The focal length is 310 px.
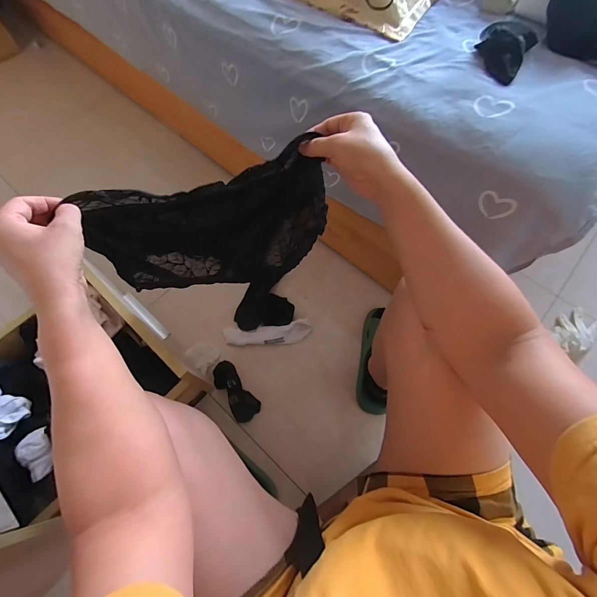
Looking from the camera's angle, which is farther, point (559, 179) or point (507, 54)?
point (507, 54)

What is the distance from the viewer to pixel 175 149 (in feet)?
3.681

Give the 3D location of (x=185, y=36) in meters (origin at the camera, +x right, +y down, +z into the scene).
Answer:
(-0.239, -0.552, 0.663)

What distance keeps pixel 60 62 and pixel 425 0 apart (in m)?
1.277

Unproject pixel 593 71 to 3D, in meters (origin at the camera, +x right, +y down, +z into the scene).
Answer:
(0.449, -0.345, 0.478)

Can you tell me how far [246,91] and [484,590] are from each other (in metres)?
0.796

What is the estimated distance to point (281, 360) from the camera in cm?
80.2

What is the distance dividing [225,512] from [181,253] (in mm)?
347

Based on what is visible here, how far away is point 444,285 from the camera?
31.0 centimetres

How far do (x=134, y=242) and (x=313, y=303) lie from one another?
510 mm

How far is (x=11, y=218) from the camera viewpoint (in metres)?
0.284

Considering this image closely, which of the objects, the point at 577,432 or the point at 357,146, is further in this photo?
the point at 357,146

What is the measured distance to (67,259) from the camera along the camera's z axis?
28.7 centimetres

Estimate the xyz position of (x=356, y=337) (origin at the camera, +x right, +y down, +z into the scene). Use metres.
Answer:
(0.155, 0.105, 0.843)

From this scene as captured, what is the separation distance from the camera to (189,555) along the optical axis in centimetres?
26.6

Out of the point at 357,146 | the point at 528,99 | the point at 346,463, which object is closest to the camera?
the point at 357,146

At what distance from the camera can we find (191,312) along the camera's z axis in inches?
31.52

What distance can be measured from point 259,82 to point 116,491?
2.213 ft

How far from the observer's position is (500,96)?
445 mm

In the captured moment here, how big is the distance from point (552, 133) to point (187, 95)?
32.26 inches

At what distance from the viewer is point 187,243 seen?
0.478 m

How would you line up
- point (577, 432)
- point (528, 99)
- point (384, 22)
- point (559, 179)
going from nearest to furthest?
point (577, 432)
point (559, 179)
point (528, 99)
point (384, 22)

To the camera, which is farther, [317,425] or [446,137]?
[317,425]
